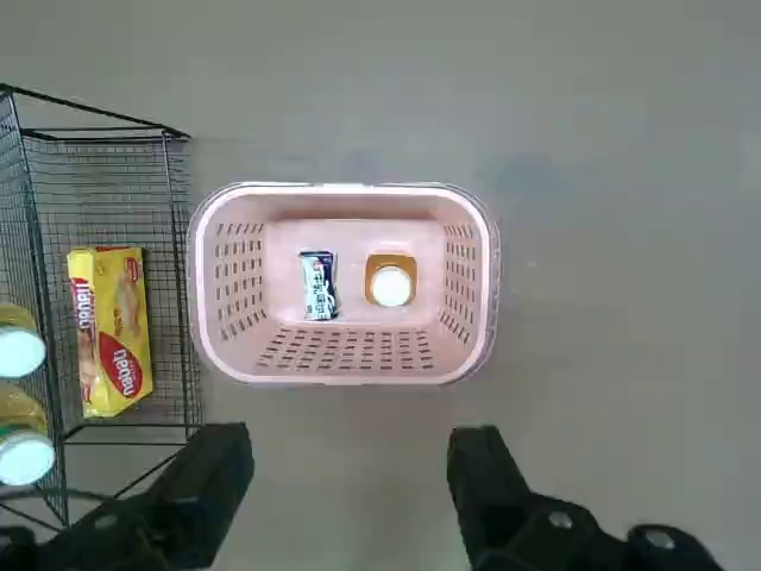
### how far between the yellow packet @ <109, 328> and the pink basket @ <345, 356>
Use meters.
0.288 m

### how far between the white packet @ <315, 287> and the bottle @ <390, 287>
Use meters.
0.171 m

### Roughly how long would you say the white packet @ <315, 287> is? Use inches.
Roughly 3.5 in at its longest.

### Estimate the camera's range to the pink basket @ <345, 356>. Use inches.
Depth: 20.7 in.

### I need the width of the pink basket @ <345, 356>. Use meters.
I'd estimate 0.198 m.

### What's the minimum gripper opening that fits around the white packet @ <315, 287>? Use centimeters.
Maybe 3.7 cm.

